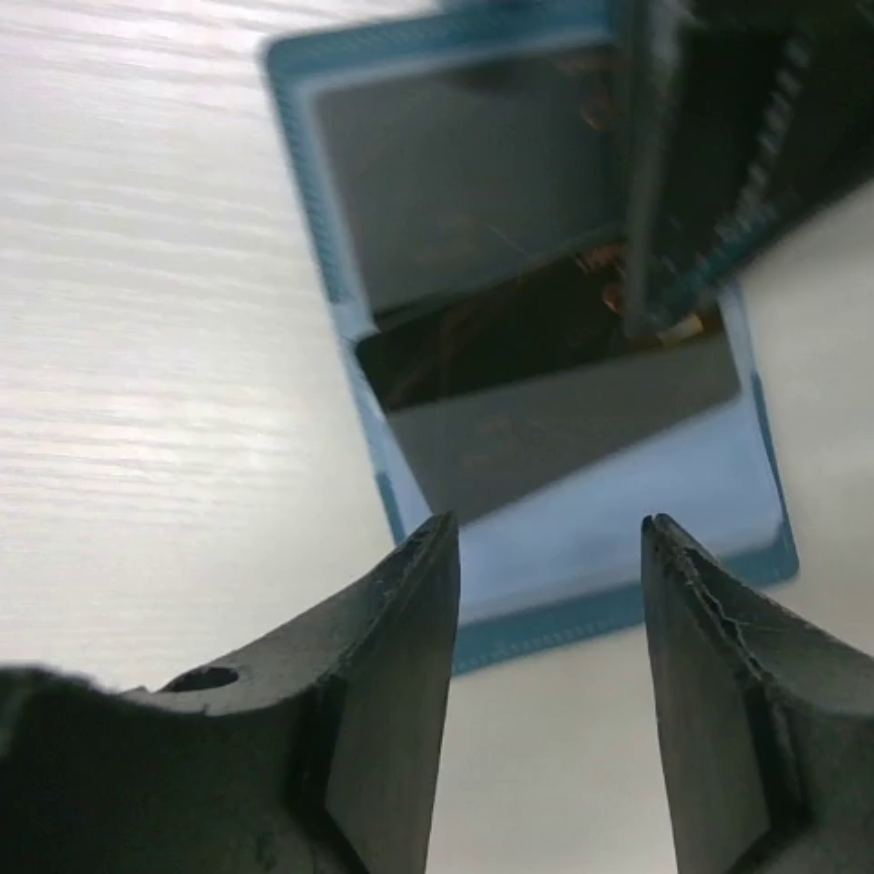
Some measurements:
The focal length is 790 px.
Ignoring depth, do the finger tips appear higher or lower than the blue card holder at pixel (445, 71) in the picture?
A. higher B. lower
B
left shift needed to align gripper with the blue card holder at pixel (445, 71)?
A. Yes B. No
A
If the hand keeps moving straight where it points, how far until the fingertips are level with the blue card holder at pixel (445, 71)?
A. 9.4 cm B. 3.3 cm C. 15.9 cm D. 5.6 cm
A
